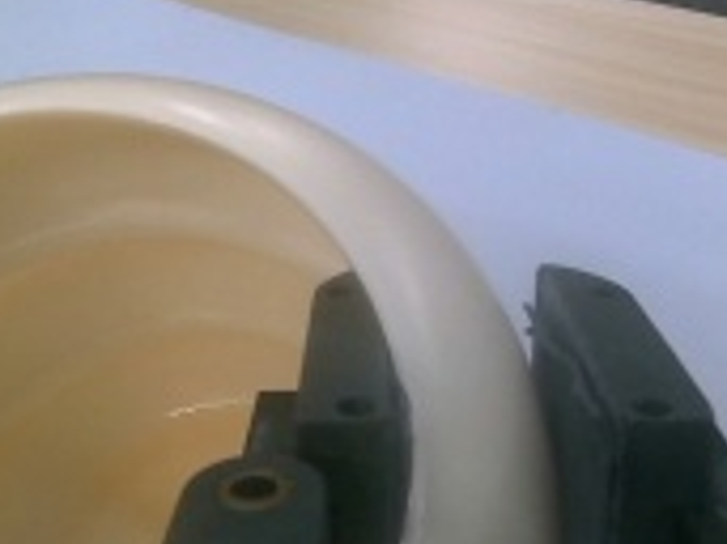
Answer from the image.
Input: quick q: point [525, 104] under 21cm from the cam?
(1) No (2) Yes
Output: (1) No
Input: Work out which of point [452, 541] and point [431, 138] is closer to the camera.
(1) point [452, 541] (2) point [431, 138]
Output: (1) point [452, 541]
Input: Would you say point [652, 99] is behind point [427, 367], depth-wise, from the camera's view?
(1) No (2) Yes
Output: (2) Yes
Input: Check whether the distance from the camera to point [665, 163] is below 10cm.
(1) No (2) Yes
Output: (1) No
